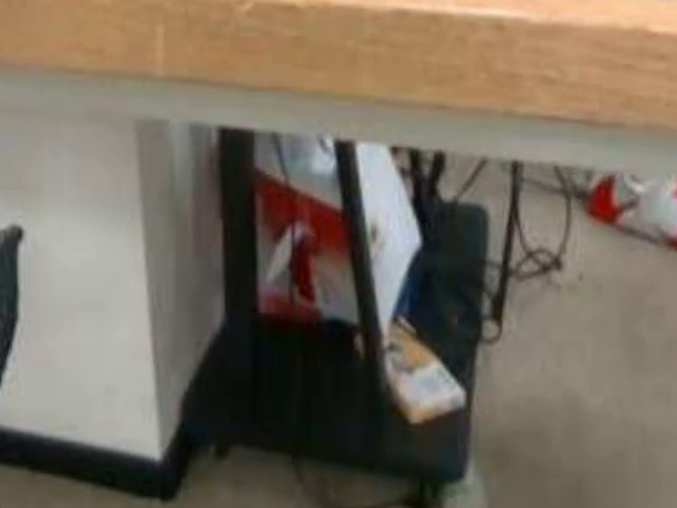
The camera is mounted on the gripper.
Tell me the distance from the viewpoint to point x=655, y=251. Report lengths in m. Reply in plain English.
Somewhere near 1.76 m.
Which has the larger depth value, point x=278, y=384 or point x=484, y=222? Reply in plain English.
That's point x=484, y=222.
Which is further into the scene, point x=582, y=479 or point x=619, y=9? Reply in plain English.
The more distant is point x=582, y=479.
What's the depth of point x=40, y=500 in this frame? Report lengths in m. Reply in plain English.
1.22 m from the camera.
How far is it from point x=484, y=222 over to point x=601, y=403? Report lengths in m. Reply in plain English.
About 0.40 m.
